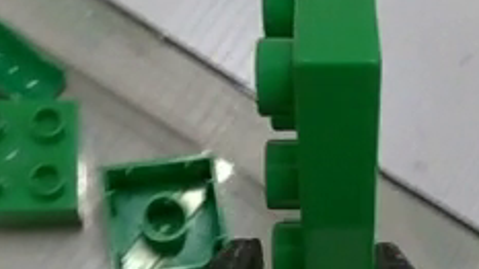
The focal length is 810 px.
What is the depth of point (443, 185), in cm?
26.1
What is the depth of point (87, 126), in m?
0.240
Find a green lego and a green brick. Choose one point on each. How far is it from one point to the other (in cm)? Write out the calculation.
Green lego: pixel (15, 142), depth ≈ 21.4 cm
Green brick: pixel (165, 231), depth ≈ 21.7 cm
Difference in the image plane ≈ 4.6 cm
Depth difference = 21.7 - 21.4 = 0.3 cm
Straight-line distance = √(difference in the image plane² + depth difference²) = √(4.6² + 0.3²) = 4.6 cm
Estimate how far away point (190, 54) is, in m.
0.197
